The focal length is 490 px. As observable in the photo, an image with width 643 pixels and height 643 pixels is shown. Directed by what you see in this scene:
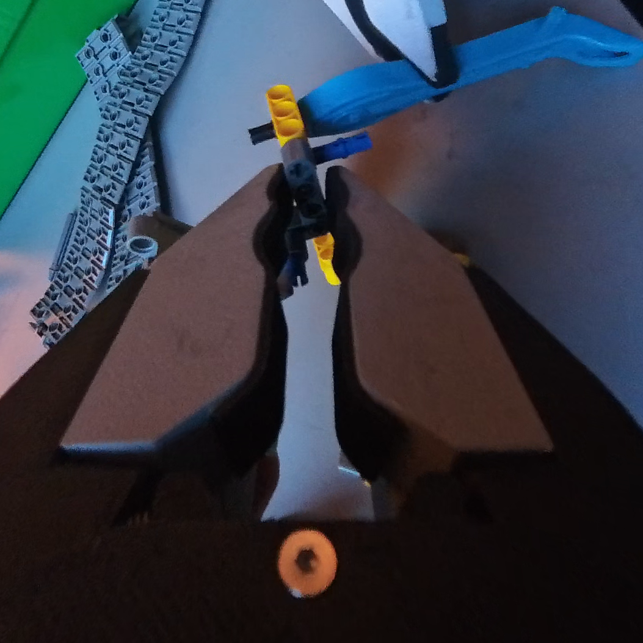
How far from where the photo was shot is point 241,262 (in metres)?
0.10

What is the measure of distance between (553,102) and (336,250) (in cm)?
9.3

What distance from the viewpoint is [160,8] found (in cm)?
23.8

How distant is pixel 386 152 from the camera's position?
0.18 meters

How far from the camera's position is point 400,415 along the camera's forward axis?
72 millimetres

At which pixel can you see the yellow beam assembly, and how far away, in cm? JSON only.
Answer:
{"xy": [300, 186], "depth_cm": 12.2}

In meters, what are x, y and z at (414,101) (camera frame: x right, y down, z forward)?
(0.027, -0.066, 0.134)

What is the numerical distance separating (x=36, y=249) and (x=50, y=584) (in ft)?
1.04

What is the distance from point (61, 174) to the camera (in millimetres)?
305

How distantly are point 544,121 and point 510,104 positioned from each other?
1.3 centimetres

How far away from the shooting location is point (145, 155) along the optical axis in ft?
0.80

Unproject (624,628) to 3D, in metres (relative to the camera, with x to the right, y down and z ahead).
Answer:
(0.028, 0.027, 0.053)

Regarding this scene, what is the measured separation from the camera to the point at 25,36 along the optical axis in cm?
24.4

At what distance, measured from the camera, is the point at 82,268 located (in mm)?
268
